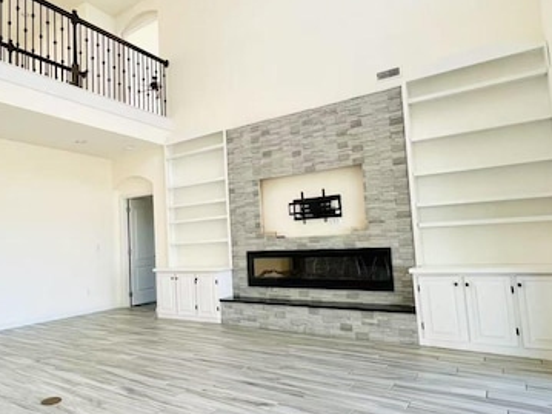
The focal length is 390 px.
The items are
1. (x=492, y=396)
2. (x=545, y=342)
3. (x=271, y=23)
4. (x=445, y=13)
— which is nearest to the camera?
(x=492, y=396)

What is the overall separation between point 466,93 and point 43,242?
654 centimetres

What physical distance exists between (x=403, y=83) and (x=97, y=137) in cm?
449

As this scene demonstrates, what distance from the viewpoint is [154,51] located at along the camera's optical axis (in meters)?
7.98

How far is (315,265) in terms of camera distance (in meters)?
5.80

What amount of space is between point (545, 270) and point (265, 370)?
2.74 m

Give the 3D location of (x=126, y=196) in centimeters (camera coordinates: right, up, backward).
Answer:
(-311, 23, -759)

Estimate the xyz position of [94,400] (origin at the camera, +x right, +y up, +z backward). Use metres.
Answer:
(-1.42, -1.51, -2.80)

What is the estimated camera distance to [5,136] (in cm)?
544

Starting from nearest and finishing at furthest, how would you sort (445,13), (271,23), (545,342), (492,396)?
(492,396)
(545,342)
(445,13)
(271,23)

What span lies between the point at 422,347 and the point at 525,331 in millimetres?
916

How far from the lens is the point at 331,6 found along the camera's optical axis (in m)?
5.81

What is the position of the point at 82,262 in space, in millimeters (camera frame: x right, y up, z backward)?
(-3661, -1037, -6745)

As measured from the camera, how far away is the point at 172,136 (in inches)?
270

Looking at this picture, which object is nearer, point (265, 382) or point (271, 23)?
point (265, 382)

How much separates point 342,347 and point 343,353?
25 centimetres

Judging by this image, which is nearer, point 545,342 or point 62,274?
point 545,342

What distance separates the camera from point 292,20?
605cm

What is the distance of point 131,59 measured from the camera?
23.0 ft

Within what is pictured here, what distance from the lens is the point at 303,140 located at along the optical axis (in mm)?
5806

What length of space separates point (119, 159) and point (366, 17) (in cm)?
495

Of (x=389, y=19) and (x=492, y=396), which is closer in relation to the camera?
(x=492, y=396)

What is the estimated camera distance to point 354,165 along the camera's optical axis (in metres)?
5.55
